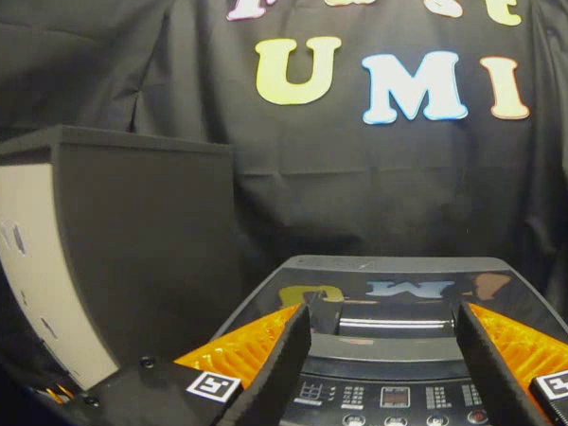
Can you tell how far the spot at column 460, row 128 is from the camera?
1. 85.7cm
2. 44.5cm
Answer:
1.
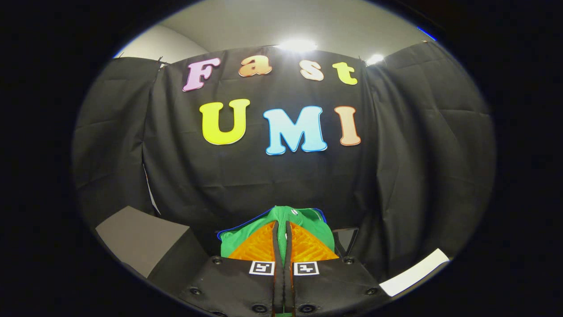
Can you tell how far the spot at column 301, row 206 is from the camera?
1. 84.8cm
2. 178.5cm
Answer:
1.
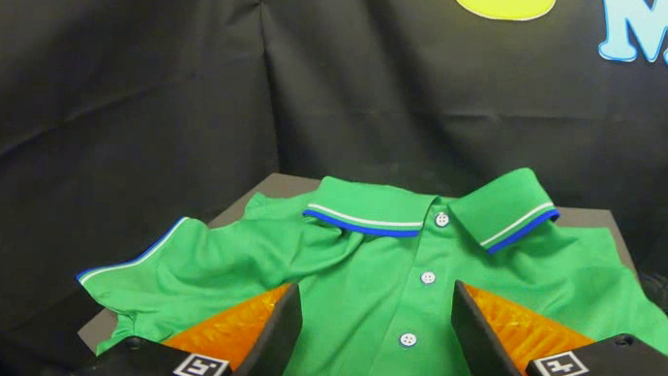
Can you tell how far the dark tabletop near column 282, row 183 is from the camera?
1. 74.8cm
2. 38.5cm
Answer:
2.
